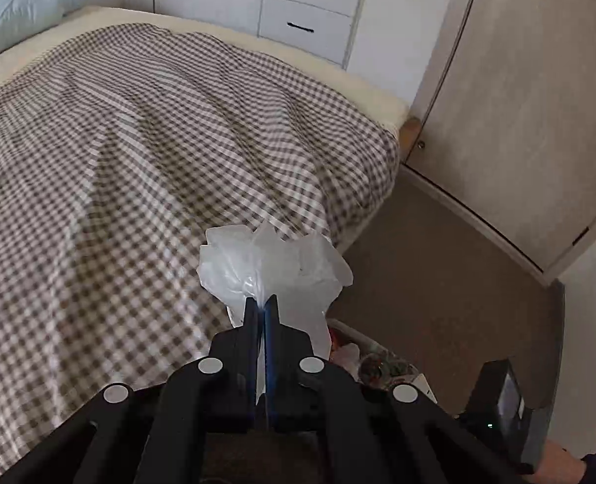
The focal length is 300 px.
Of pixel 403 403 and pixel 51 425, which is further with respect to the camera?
pixel 51 425

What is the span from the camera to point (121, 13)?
2.424ft

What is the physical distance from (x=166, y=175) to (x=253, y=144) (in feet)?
0.404

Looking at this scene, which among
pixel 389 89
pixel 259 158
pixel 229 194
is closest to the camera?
pixel 229 194

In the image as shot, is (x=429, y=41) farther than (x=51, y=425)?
Yes

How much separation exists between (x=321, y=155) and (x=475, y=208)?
96.9cm

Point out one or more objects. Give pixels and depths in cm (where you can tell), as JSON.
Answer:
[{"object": "door", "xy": [534, 97]}, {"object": "crumpled clear plastic bag", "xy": [273, 267]}, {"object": "checkered bed", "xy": [115, 176], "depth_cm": 28.6}]

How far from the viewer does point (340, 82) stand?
0.537m

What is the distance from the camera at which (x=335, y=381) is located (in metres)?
0.076

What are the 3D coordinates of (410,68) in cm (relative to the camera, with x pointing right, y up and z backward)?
(40.7, 58.6, -87.2)

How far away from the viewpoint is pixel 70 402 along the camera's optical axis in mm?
145

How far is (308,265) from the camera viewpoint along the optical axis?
0.502ft

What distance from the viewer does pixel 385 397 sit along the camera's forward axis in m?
0.073

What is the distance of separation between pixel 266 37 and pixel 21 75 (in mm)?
980

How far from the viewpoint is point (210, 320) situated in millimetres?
221

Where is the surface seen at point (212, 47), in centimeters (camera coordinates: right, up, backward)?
(-16.2, 39.5, -50.6)

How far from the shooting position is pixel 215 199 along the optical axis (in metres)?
0.297

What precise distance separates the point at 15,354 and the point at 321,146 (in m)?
0.409
